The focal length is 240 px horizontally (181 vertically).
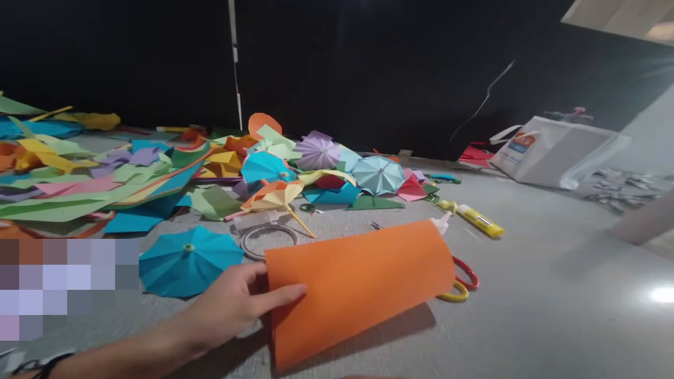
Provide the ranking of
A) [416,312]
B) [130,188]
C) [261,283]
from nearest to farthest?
1. [261,283]
2. [416,312]
3. [130,188]

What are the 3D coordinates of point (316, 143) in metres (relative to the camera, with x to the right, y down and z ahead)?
(-0.050, -0.149, 0.581)

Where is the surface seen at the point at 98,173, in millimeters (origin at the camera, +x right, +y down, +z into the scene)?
(-490, -44, 486)

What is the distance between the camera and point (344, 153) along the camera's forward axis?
69.2 cm

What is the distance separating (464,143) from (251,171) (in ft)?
2.710

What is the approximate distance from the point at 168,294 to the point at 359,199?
0.392 m

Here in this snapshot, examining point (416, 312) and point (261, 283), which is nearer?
point (261, 283)

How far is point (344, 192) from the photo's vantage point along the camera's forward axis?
507mm

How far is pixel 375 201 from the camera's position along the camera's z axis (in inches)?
21.91

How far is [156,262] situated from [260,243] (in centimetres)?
13.3

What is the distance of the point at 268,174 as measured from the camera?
1.436ft

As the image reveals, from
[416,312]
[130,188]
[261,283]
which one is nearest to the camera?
[261,283]

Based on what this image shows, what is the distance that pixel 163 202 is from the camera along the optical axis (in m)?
0.399

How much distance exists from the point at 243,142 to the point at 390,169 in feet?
1.188

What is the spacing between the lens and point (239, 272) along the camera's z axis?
9.80 inches

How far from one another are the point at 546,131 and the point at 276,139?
836 millimetres

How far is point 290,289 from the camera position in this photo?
25.4cm

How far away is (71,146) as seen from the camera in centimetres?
53.8

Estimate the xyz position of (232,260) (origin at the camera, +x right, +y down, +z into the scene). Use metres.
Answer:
(-0.143, 0.128, 0.324)

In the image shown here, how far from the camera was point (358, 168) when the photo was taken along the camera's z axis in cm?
58.8

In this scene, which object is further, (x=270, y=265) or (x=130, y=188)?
(x=130, y=188)

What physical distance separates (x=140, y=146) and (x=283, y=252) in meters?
0.583
